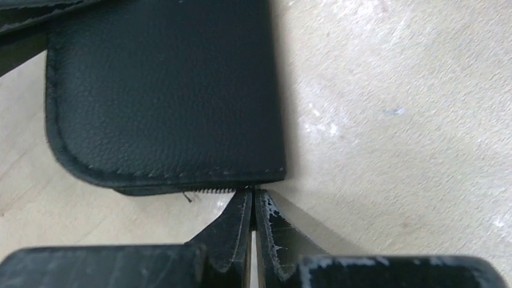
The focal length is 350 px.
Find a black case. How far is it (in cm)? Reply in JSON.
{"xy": [164, 109], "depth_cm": 13.3}
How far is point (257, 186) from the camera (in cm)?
15.3
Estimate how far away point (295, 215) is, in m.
0.148
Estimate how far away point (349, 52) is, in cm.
14.8
